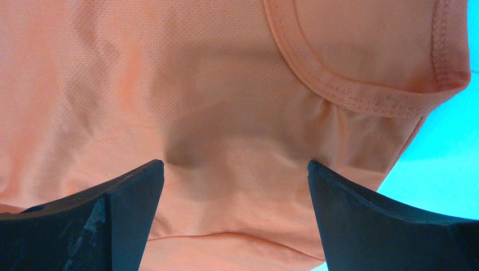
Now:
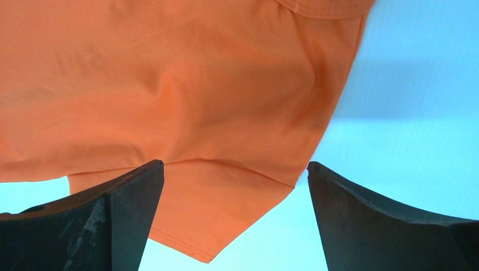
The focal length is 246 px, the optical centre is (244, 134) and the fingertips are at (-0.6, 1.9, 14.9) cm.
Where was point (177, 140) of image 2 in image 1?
[199, 215]
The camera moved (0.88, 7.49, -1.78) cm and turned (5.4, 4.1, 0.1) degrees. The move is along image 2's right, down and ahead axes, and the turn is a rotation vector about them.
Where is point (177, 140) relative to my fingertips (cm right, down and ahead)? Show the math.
Match in image 1: (199, 215)
Lens distortion: small
With the camera's turn undone = (199, 215) rotated by (-5.4, -4.1, -0.1) degrees = (179, 243)
Parallax in y = 243 - 140 = 103 px
Pixels from centre = 243 - 134 = 109 px
Depth = (focal length · move down - pixels from centre · move ahead) / parallax = (246 · 7.49 - 109 · (-1.78)) / 103 = (1842.54 - (-194.02)) / 103 = 2036.56 / 103 = 19.8 cm
Right of the camera = (x - centre x) · depth / focal length = (177 - 244) · 19.8 / 246 = -5.4 cm
Down from the camera = (y - centre y) · depth / focal length = (140 - 134) · 19.8 / 246 = 0.5 cm
Offset = (right, down, depth) - fingertips = (-5.4, 0.5, 19.8) - (-0.6, 1.9, 14.9) = (-4.8, -1.4, 4.9) cm
If I closed now, would that point be between the fingertips? no
